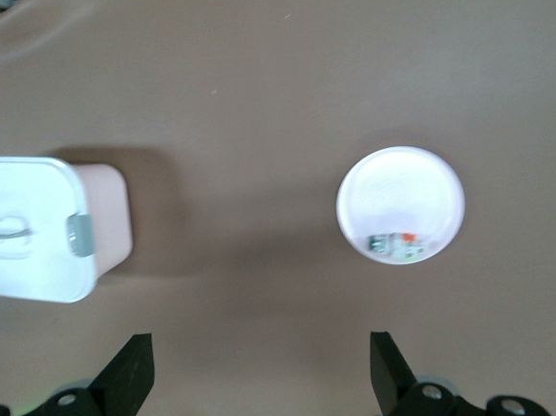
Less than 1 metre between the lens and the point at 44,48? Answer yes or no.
yes
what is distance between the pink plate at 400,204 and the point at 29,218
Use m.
0.590 metres
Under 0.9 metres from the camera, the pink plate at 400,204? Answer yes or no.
yes
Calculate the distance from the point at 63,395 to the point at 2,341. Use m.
1.040 metres
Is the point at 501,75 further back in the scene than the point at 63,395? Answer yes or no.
yes
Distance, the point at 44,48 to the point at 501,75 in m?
0.786 metres
